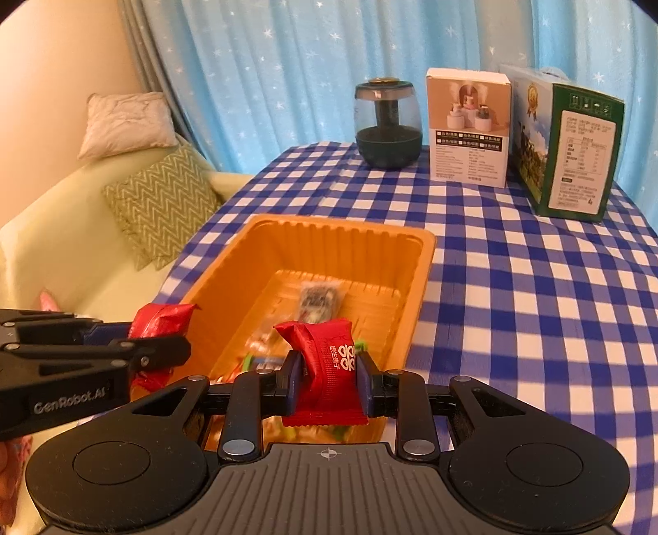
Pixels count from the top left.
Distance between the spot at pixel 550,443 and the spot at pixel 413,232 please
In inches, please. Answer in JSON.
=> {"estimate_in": 10.2}
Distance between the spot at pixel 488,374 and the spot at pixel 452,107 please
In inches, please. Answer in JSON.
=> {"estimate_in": 15.0}
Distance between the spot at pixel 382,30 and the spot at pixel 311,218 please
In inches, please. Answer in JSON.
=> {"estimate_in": 24.0}
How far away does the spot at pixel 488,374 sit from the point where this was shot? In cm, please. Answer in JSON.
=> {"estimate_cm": 23.7}
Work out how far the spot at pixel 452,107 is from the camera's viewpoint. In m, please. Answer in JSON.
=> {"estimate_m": 0.385}
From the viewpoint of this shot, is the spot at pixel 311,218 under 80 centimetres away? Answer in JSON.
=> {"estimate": true}
